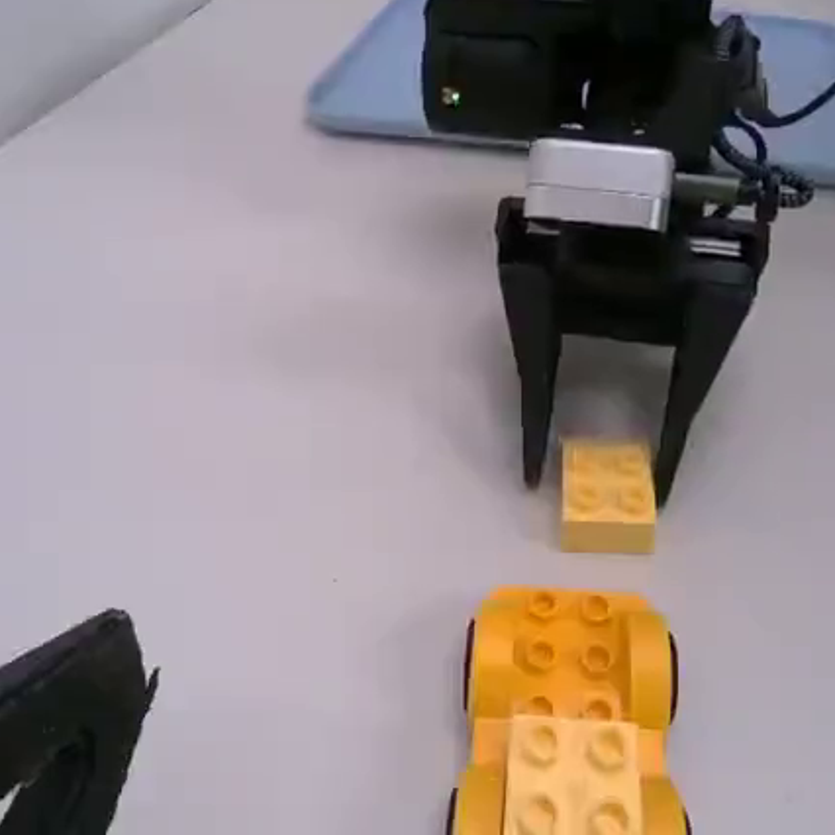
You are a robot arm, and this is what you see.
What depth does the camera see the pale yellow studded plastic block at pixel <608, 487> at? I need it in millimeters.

It's roughly 275 mm from the lens.

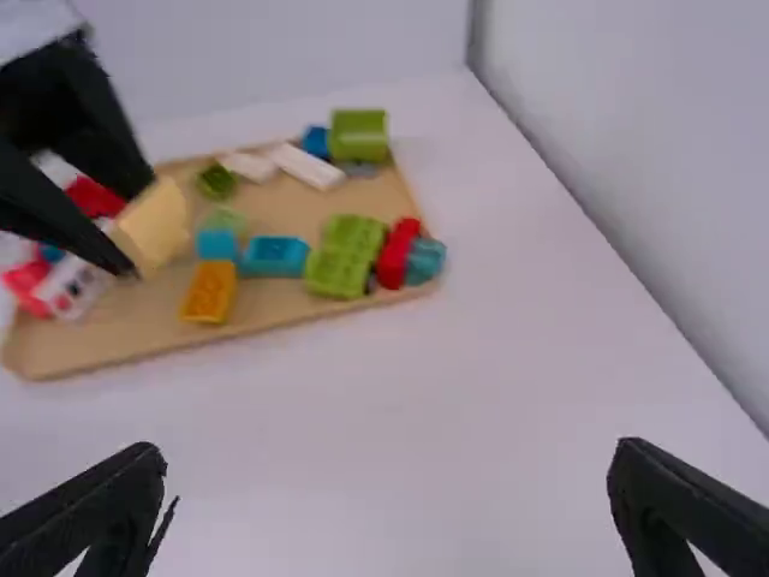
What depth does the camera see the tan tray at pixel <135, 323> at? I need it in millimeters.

It's roughly 408 mm from the lens.

